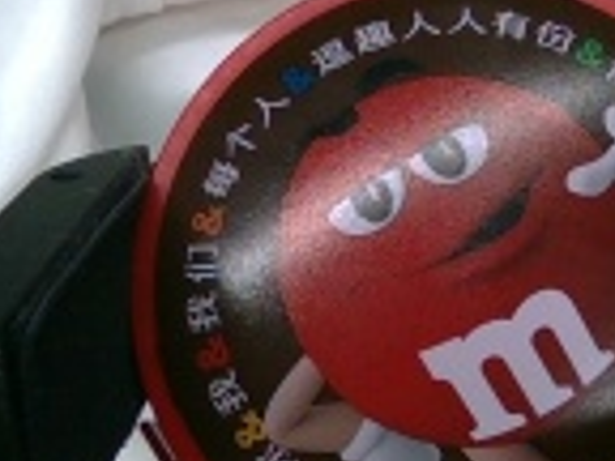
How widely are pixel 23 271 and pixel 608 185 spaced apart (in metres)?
0.05

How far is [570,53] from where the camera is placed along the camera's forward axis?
0.08 m

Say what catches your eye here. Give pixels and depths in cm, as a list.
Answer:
- round red tin [463,288]: 7.7 cm

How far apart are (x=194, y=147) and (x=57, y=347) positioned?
0.02m

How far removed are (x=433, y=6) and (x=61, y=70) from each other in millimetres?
158

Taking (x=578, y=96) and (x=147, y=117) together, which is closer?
(x=578, y=96)

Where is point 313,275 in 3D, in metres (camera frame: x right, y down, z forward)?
(0.001, 0.004, 0.080)

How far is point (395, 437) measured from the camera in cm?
7.7

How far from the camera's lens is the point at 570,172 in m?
0.08

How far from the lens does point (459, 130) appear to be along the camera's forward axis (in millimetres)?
78

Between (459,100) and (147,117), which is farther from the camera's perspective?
(147,117)

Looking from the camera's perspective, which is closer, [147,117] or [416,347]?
[416,347]

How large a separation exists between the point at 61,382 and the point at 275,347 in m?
0.02

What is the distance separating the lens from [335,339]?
0.08 m

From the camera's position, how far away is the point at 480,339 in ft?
0.25

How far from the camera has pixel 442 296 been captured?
0.08m

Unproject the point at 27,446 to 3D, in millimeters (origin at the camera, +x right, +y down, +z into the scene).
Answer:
(-20, 16, 70)

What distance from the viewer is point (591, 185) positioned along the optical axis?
7.6 centimetres
